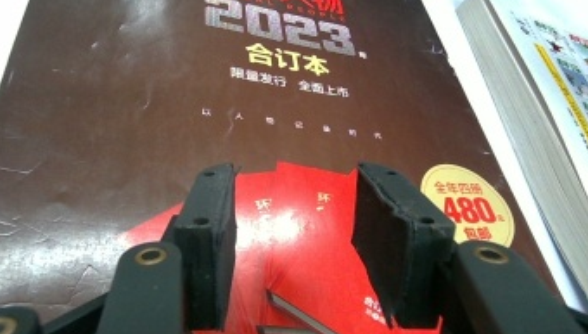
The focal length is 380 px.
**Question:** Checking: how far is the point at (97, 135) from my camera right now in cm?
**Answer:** 12.0

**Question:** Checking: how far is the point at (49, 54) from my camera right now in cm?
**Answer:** 12.9

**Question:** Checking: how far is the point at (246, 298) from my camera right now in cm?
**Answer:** 11.2

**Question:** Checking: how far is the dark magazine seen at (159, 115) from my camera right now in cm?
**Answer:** 13.4

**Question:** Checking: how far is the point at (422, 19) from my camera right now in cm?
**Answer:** 23.9

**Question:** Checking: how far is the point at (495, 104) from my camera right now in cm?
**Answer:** 23.0

